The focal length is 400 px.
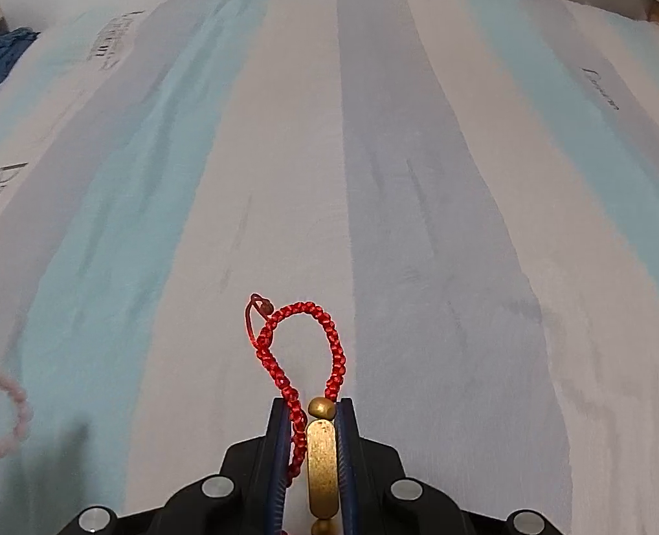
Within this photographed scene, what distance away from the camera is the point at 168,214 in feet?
1.179

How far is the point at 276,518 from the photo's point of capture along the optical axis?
0.067 metres

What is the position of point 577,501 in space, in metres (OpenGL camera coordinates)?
(0.167, -0.147, -0.191)

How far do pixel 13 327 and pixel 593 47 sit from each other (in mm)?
1102

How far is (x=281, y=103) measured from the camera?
48.0 cm

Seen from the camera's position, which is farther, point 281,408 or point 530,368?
point 530,368

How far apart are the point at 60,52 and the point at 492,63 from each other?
3.191ft

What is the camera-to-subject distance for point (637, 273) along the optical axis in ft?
0.973

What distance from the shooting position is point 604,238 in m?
0.326

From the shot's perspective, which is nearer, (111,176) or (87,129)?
(111,176)

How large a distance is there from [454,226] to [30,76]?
3.362 ft

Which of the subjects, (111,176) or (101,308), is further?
(111,176)

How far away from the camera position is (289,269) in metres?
0.308

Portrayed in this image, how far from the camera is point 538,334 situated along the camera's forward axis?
0.266 metres

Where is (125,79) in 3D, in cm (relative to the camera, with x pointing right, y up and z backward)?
(-35.8, 35.1, -59.5)

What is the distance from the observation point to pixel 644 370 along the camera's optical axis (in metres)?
0.240

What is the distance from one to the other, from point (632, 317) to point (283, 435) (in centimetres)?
32.3

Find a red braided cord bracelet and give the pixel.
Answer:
[298, 338]
